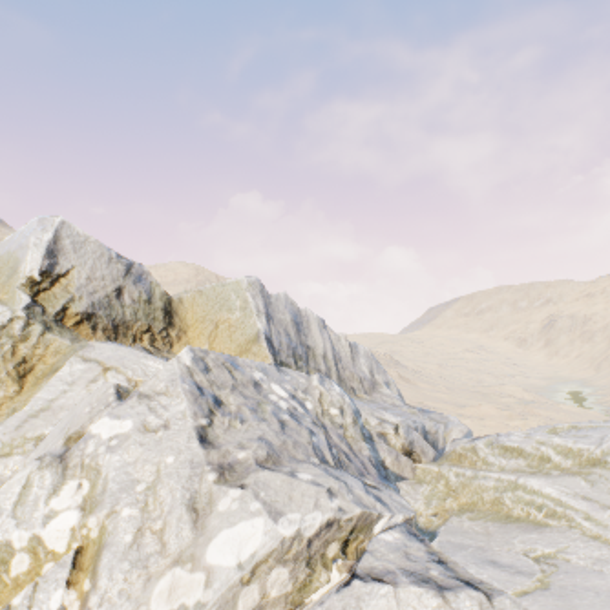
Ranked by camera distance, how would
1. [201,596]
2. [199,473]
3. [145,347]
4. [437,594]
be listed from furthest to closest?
[145,347]
[199,473]
[201,596]
[437,594]

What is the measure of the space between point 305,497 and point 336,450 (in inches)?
201

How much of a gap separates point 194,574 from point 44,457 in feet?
11.7

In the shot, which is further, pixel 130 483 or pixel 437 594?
pixel 130 483

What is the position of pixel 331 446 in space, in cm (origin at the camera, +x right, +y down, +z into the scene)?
(55, 294, 1167)

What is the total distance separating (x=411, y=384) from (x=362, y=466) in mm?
53868

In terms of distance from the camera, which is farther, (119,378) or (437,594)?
(119,378)

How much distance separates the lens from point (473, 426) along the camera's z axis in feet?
160

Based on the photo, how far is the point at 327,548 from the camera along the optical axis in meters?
7.84

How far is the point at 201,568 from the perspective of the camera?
21.6ft

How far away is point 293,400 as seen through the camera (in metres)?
12.8

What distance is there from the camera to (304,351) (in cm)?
2151

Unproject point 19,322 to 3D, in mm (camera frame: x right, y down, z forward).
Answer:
(-7471, 560, 15720)

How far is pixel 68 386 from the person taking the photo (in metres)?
14.2

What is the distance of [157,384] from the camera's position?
9755mm

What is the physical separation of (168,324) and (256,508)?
45.4 ft

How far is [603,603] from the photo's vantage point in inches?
300

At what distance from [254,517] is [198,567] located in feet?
2.73

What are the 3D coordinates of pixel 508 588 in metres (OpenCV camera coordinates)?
(3.11, 4.37, 8.51)

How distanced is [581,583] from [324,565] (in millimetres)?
3992

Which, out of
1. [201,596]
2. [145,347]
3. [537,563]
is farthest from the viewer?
[145,347]

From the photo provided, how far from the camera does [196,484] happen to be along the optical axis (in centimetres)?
769
